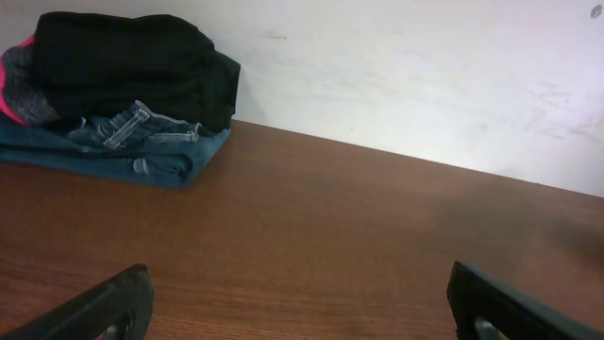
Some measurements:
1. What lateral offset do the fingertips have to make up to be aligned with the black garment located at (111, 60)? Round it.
Best guess: 23 centimetres to the left.
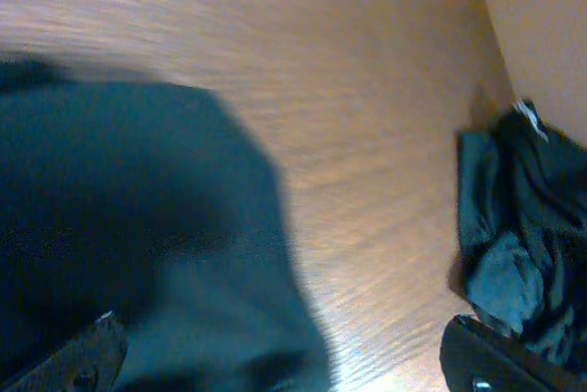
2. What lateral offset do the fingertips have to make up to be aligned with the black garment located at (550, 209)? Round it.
Best guess: 23 centimetres to the right.
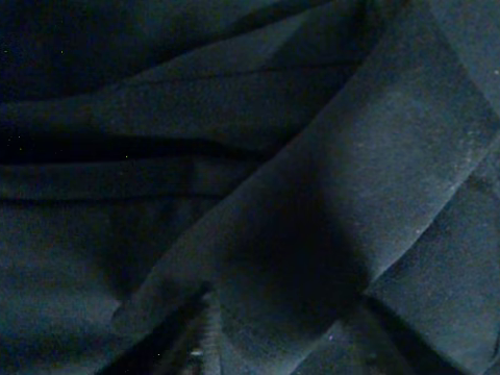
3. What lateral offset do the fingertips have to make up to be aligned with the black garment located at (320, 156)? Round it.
Best guess: 1 centimetre to the right.
